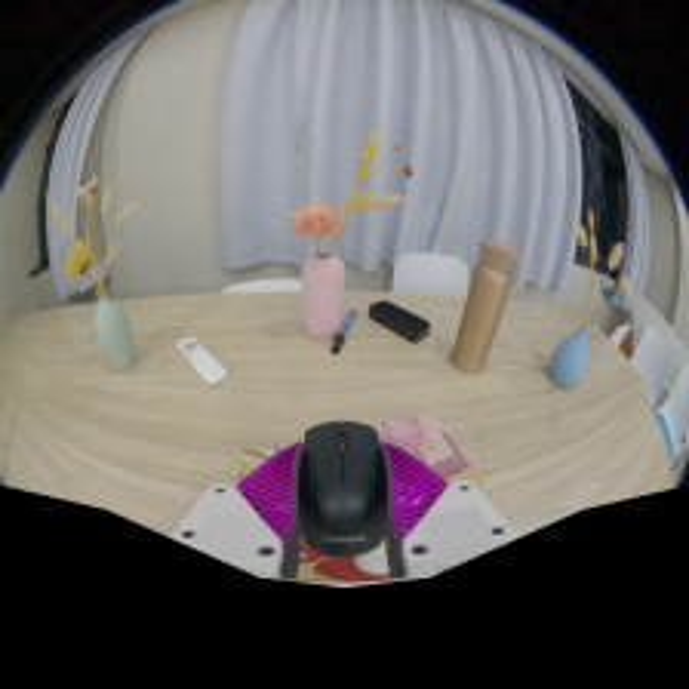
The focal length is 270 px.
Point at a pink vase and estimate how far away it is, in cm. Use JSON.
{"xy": [321, 275], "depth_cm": 40.2}
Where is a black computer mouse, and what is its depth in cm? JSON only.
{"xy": [342, 472], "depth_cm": 11.6}
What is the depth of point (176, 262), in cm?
94.4
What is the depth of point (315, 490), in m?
0.107
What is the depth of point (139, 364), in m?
0.378
